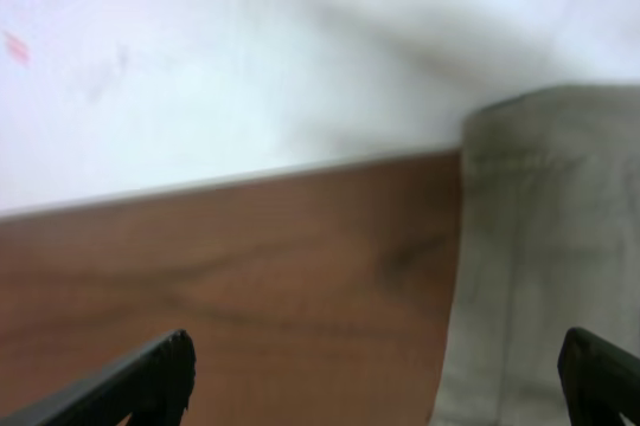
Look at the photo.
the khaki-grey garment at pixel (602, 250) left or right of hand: right
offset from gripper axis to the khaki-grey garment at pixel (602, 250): 6.0 inches right; 2.3 inches down
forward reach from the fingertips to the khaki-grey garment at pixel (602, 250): 5.6 inches
